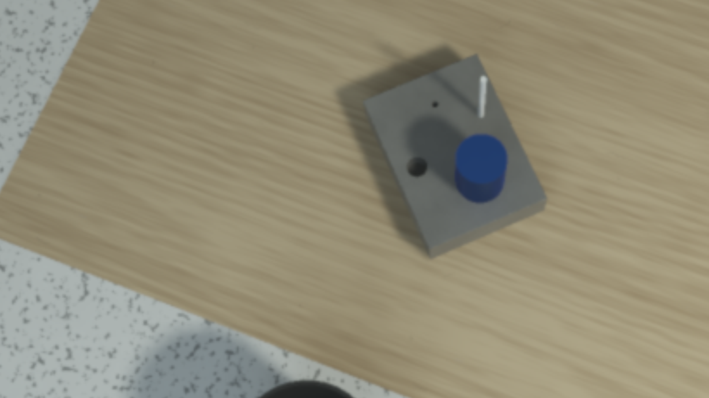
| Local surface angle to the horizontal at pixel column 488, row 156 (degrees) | 0 |
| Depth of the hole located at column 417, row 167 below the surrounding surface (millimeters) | 14 |
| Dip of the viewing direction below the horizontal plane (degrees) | 73 |
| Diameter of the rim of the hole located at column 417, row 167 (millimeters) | 15 |
